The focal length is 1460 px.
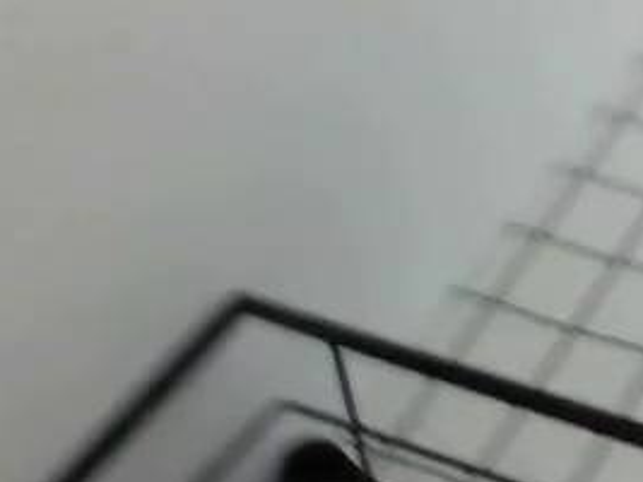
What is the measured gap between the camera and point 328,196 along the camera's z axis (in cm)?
56.5

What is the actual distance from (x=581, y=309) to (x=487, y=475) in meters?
0.12

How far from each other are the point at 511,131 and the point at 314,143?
0.542 ft

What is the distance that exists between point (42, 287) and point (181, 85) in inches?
3.18

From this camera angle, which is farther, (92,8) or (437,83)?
(437,83)

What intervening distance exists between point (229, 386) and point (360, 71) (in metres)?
0.13

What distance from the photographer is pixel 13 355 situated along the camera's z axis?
44.2 centimetres

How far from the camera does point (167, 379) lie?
19.95 inches

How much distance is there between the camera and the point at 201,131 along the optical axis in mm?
490

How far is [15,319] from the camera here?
439mm

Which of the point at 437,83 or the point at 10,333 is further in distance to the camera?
the point at 437,83

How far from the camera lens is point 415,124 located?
1.994 ft

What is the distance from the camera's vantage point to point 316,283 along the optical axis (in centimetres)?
57.6

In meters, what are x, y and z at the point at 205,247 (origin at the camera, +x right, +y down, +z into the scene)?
(-0.040, 0.002, 0.509)

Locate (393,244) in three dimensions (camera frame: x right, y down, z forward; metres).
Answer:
(0.031, 0.001, 0.619)

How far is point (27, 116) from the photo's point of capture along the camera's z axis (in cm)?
42.2

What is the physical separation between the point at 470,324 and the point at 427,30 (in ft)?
0.59

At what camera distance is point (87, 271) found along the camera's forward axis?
1.510 ft

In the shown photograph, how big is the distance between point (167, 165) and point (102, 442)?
94 millimetres

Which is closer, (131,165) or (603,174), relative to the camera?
(131,165)

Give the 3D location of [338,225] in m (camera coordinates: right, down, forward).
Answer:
(0.007, -0.006, 0.578)
